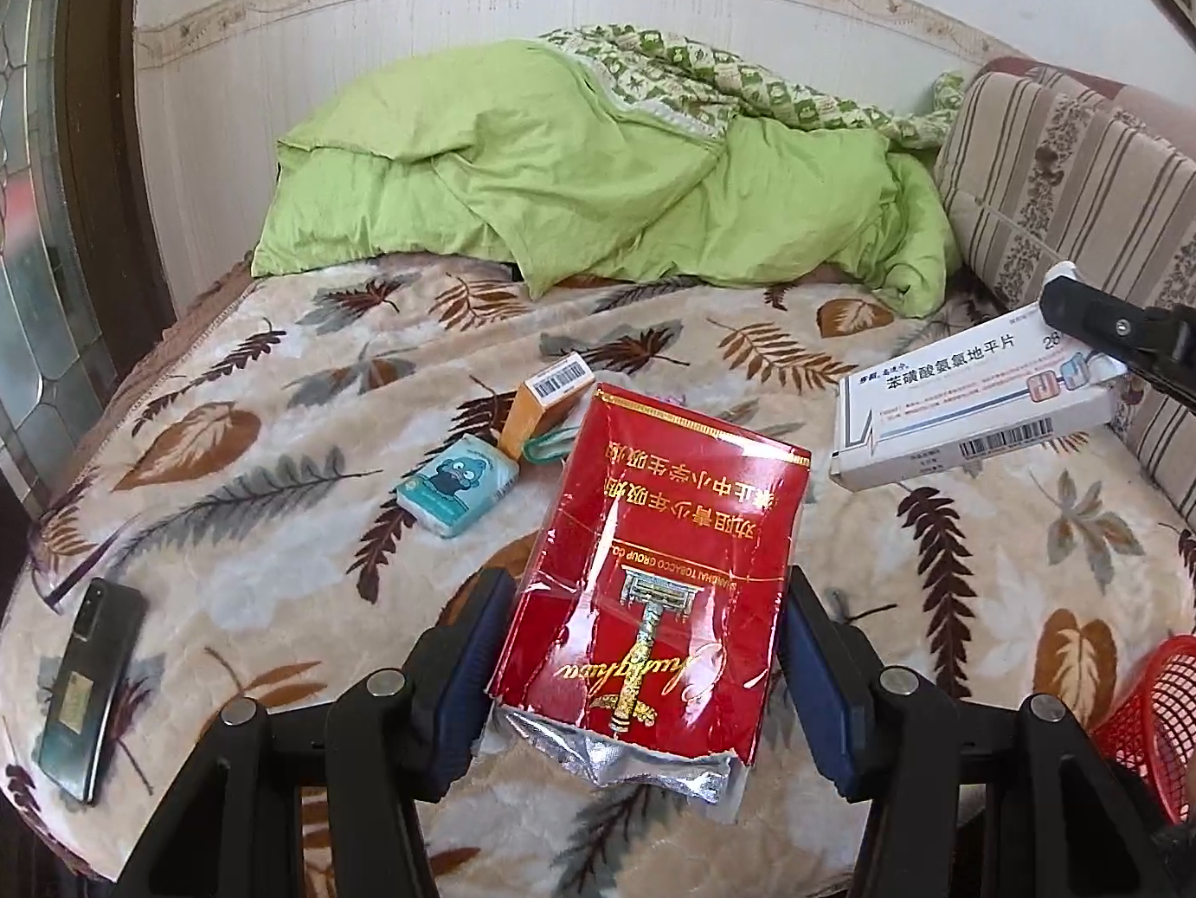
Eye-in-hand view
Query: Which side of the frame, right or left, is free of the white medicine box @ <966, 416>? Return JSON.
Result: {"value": "left"}
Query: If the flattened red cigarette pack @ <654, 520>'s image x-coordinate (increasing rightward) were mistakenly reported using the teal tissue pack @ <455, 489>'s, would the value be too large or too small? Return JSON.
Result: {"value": "too small"}
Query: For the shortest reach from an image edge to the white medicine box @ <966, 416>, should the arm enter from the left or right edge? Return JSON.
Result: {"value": "right"}
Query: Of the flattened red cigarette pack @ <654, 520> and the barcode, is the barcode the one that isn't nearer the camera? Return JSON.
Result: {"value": "yes"}
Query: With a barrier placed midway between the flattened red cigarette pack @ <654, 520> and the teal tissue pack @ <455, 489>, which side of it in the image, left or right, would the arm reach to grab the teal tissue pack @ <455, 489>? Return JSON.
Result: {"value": "left"}
